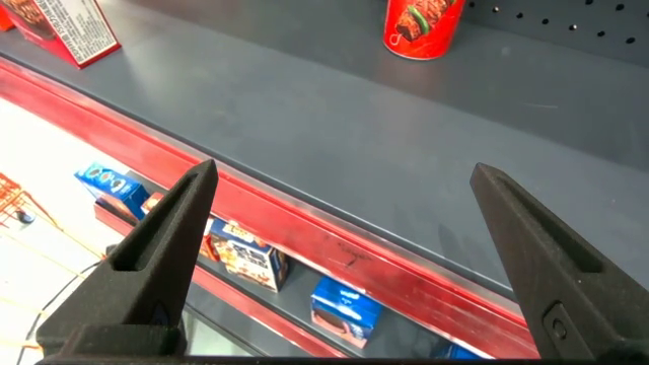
The estimated depth of point column 581, row 80 from the camera is 253 millimeters.
Looking through the camera, point column 369, row 24 is about 303 millimeters away.
Between point column 51, row 264 and point column 562, row 139, the one lying at greater depth is point column 51, row 264.
Measured from the camera, point column 415, row 80 is 254 millimeters away.
Of point column 254, row 28 and point column 399, row 105, the lower depth value goes to point column 399, row 105.
The 3D distance between point column 51, row 264 and point column 415, row 80 comes to 1472 millimeters.
